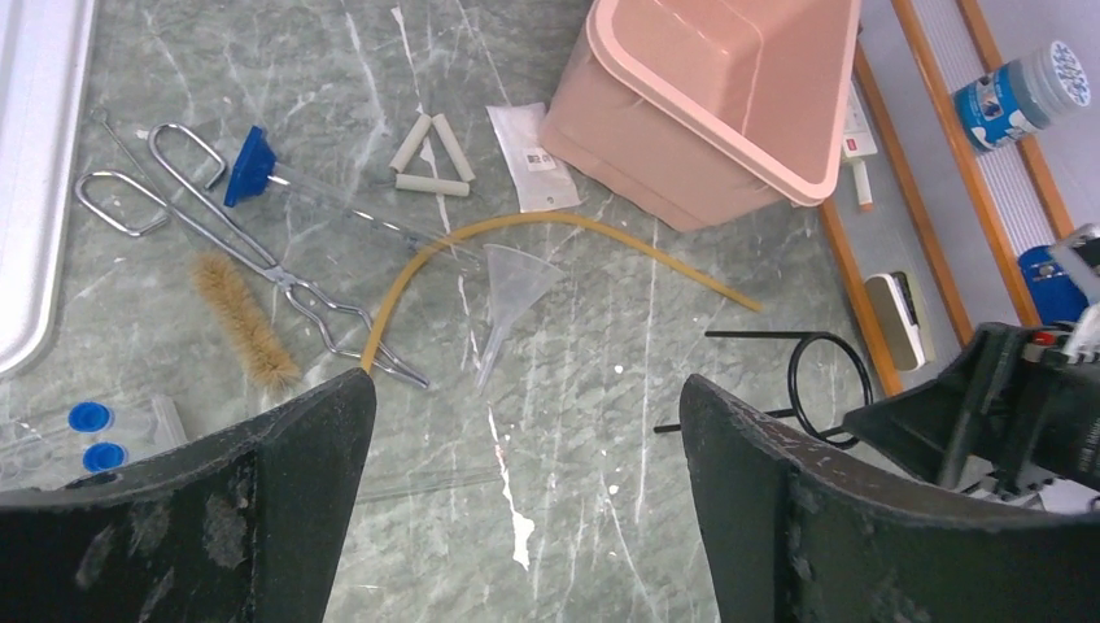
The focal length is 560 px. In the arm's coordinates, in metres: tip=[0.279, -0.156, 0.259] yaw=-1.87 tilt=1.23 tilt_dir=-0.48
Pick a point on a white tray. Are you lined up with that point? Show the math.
White tray: at (43, 25)
Going straight down, the gripper lands at: (369, 442)
Offset right in the image ~ -0.214 m
Offset up in the image ~ 0.230 m
Image right, in the arm's axes = (cos(yaw), sin(yaw)) = (cos(-1.87), sin(-1.87)) = (-0.295, -0.956)
Image up, in the arm's axes = (-sin(yaw), cos(yaw)) = (0.956, -0.295)
Move = offset right * image right + offset up * image up = -0.214 * (-0.295, -0.956) + 0.230 * (0.956, -0.295) = (0.283, 0.137) m
New position = tip + move = (0.279, -0.156) + (0.283, 0.137) = (0.562, -0.019) m
Length of the move = sqrt(0.283**2 + 0.137**2) = 0.314 m
Lined up (within 0.02 m)? 0.314 >= 0.02, so no
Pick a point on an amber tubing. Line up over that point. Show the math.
Amber tubing: at (544, 217)
Going straight down, the gripper lands at: (369, 442)
Offset right in the image ~ 0.118 m
Offset up in the image ~ 0.184 m
Image right, in the arm's axes = (cos(yaw), sin(yaw)) = (cos(-1.87), sin(-1.87)) = (-0.295, -0.956)
Image up, in the arm's axes = (-sin(yaw), cos(yaw)) = (0.956, -0.295)
Move = offset right * image right + offset up * image up = 0.118 * (-0.295, -0.956) + 0.184 * (0.956, -0.295) = (0.141, -0.167) m
New position = tip + move = (0.279, -0.156) + (0.141, -0.167) = (0.420, -0.323) m
Length of the move = sqrt(0.141**2 + (-0.167)**2) = 0.219 m
Lined up before moving (within 0.02 m)? 0.219 >= 0.02, so no
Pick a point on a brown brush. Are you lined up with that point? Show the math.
Brown brush: at (269, 366)
Going straight down, the gripper lands at: (369, 442)
Offset right in the image ~ -0.066 m
Offset up in the image ~ 0.039 m
Image right, in the arm's axes = (cos(yaw), sin(yaw)) = (cos(-1.87), sin(-1.87)) = (-0.295, -0.956)
Image up, in the arm's axes = (-sin(yaw), cos(yaw)) = (0.956, -0.295)
Move = offset right * image right + offset up * image up = -0.066 * (-0.295, -0.956) + 0.039 * (0.956, -0.295) = (0.057, 0.052) m
New position = tip + move = (0.279, -0.156) + (0.057, 0.052) = (0.336, -0.104) m
Length of the move = sqrt(0.057**2 + 0.052**2) = 0.077 m
Lined up (within 0.02 m)? 0.077 >= 0.02, so no
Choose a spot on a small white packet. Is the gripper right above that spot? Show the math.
Small white packet: at (540, 175)
Going straight down, the gripper lands at: (369, 442)
Offset right in the image ~ 0.114 m
Offset up in the image ~ 0.221 m
Image right, in the arm's axes = (cos(yaw), sin(yaw)) = (cos(-1.87), sin(-1.87)) = (-0.295, -0.956)
Image up, in the arm's axes = (-sin(yaw), cos(yaw)) = (0.956, -0.295)
Move = offset right * image right + offset up * image up = 0.114 * (-0.295, -0.956) + 0.221 * (0.956, -0.295) = (0.178, -0.174) m
New position = tip + move = (0.279, -0.156) + (0.178, -0.174) = (0.457, -0.330) m
Length of the move = sqrt(0.178**2 + (-0.174)**2) = 0.249 m
Lined up (within 0.02 m)? 0.249 >= 0.02, so no
